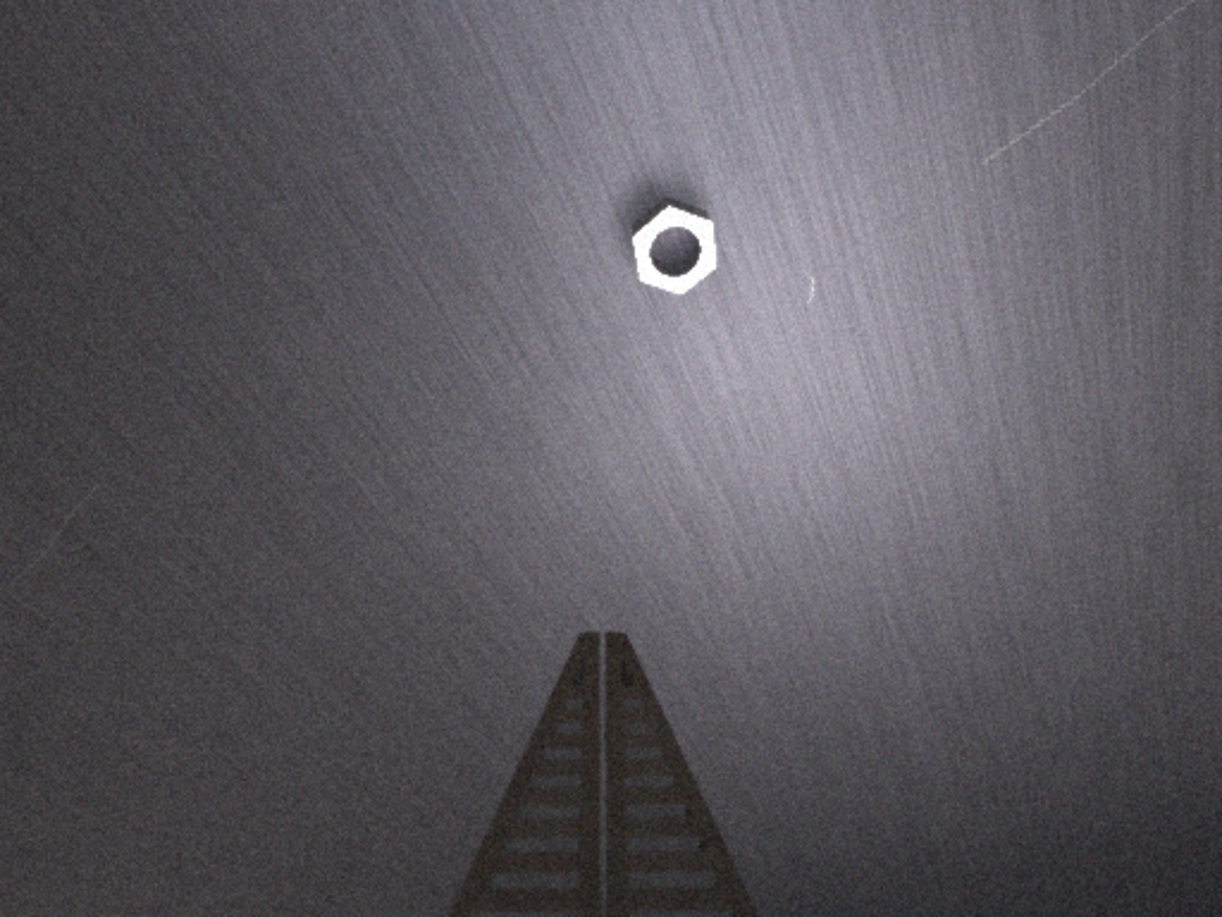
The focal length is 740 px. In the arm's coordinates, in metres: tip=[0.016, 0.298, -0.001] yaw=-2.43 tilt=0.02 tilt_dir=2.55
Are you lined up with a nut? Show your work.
Nut: at (690, 263)
Spot straight below the gripper: (600, 387)
Offset right in the image ~ 0.023 m
Offset up in the image ~ 0.039 m
Image right, in the arm's axes = (cos(yaw), sin(yaw)) = (cos(-2.43), sin(-2.43)) = (-0.757, -0.653)
Image up, in the arm's axes = (-sin(yaw), cos(yaw)) = (0.653, -0.757)
Move = offset right * image right + offset up * image up = 0.023 * (-0.757, -0.653) + 0.039 * (0.653, -0.757) = (0.008, -0.045) m
Goal = tip + move = (0.016, 0.298) + (0.008, -0.045) = (0.024, 0.253) m
Distance to move = sqrt(0.008**2 + (-0.045)**2) = 0.046 m
Lined up (within 0.02 m)? 0.046 >= 0.02, so no
